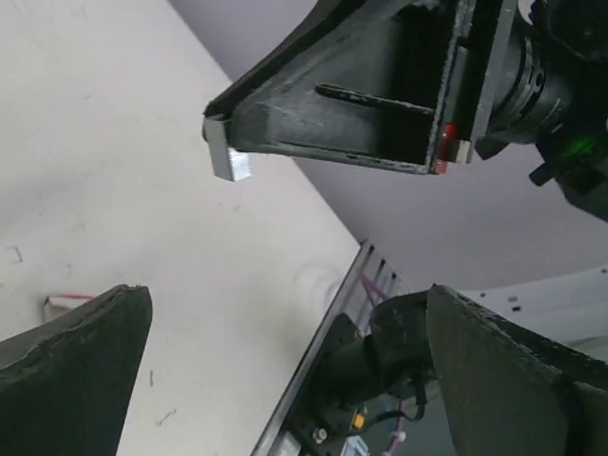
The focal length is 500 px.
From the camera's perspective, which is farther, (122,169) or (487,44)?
(122,169)

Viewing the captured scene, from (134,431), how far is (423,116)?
29.3 centimetres

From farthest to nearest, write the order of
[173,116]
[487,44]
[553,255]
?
[553,255] > [173,116] > [487,44]

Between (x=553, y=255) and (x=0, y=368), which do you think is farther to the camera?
(x=553, y=255)

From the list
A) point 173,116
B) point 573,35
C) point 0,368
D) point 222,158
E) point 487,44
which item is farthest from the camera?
point 173,116

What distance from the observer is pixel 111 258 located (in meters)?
0.405

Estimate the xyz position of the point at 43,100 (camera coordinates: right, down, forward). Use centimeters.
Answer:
(-23.7, -11.6, 43.7)

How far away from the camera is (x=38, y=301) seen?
13.33 inches

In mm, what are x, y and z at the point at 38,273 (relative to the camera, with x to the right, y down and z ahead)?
(-193, 33, 349)

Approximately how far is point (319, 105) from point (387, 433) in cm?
50.0

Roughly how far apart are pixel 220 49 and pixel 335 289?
40.5 cm

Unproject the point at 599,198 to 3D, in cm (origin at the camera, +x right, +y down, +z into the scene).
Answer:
(16.3, -1.6, 27.6)

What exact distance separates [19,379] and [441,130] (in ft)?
0.530

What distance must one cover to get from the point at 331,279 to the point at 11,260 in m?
0.401

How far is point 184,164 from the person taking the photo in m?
0.545

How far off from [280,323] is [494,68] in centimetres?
38.5

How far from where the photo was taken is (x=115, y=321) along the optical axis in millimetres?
121

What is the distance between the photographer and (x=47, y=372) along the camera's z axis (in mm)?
88

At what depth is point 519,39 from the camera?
22.1cm

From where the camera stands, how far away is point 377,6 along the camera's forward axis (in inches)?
6.75

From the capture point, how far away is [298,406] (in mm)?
476

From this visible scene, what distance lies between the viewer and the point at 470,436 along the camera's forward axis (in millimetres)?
113

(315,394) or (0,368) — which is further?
(315,394)
